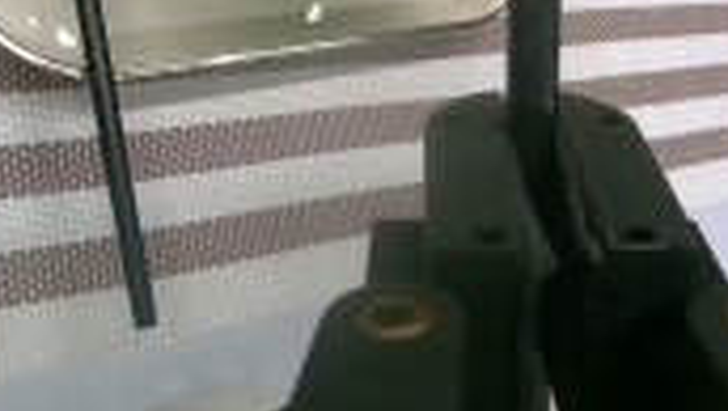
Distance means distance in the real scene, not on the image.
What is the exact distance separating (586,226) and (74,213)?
0.151 m

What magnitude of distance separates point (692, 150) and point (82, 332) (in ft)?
0.684

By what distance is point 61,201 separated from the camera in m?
0.207

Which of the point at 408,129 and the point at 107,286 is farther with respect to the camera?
the point at 408,129

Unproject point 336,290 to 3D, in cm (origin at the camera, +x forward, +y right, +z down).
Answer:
(23.8, -0.7, 2.1)

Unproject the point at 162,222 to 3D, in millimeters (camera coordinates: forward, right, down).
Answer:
(218, -46, 3)

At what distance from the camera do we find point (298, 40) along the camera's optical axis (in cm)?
22.4

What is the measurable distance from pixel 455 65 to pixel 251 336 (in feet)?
0.316

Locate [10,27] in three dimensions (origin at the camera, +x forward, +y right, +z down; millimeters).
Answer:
(201, -76, -39)

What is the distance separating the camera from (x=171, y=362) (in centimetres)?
21.6

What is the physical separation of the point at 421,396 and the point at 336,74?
0.186 m

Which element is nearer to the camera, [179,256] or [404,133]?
[179,256]

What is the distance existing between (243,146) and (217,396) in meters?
0.059

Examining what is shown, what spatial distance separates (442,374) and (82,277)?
15.6 centimetres

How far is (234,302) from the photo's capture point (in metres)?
0.225

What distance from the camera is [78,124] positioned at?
0.688 ft

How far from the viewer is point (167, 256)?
0.714 feet

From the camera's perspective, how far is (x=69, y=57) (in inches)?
8.05

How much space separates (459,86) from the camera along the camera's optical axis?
264 mm

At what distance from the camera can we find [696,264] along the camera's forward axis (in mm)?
76
